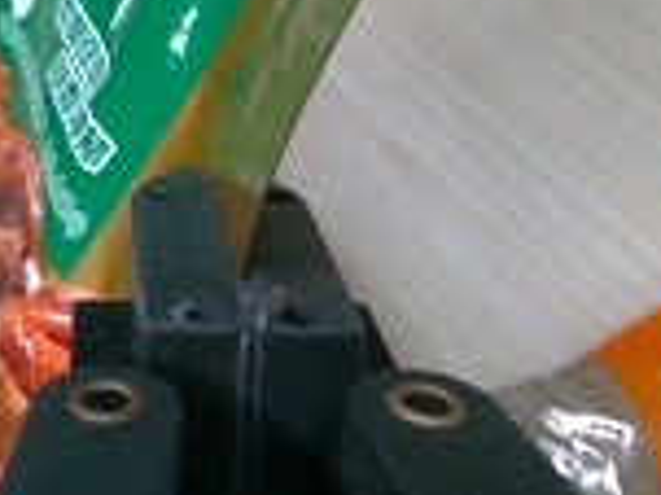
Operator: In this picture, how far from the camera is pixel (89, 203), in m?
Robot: 0.135 m.
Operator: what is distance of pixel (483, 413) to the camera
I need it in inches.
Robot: 2.9 in.
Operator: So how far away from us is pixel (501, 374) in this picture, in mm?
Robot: 213 mm.
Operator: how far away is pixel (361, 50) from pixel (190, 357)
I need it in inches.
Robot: 7.4 in.
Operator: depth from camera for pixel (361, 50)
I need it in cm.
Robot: 25.4 cm.
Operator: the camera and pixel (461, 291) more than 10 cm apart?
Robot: Yep.
